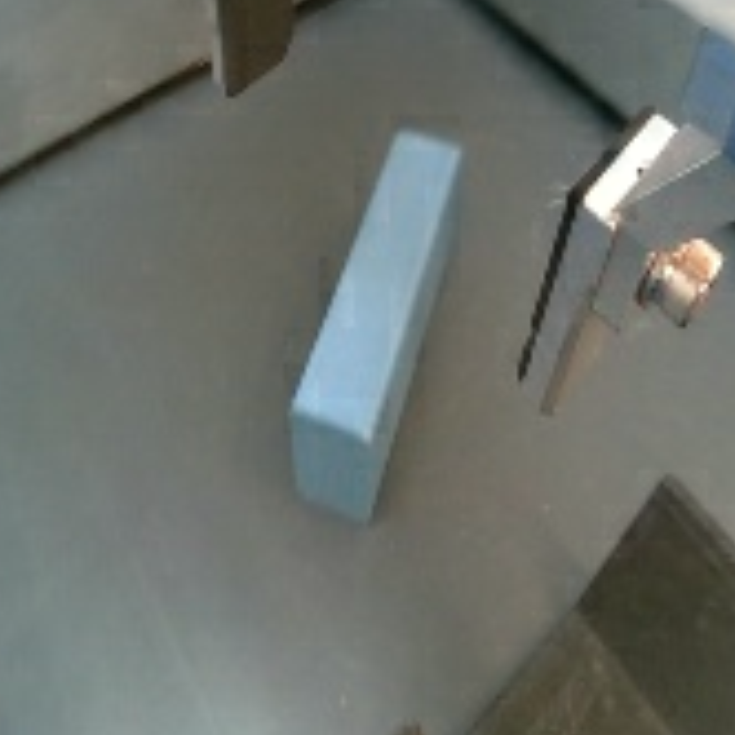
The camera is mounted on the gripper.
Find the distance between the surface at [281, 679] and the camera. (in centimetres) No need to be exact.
21 centimetres
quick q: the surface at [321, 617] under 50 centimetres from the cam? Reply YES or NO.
YES
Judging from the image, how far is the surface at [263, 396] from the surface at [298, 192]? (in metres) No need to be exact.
0.08 metres
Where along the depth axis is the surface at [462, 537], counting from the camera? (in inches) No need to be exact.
9 inches
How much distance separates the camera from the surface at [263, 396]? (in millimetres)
252 millimetres
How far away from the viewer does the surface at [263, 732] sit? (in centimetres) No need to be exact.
20 centimetres
